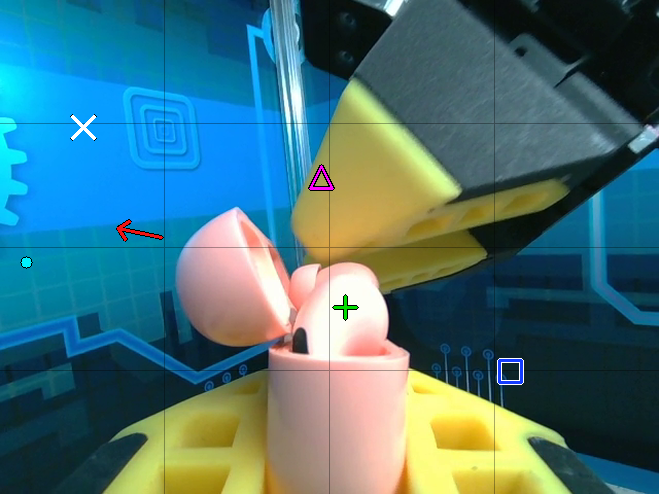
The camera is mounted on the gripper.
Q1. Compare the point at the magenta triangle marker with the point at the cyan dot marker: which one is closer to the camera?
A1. the point at the magenta triangle marker

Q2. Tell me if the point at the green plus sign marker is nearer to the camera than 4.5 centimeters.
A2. no

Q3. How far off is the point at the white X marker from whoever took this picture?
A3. 51.1 centimeters

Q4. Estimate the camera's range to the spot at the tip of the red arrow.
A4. 54.3 centimeters

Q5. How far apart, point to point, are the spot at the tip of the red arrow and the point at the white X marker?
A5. 13.6 centimeters

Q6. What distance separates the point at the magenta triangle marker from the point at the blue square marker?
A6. 65.5 centimeters

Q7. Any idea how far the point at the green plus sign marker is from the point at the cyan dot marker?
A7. 53.0 centimeters

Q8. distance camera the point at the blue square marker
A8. 63.7 centimeters

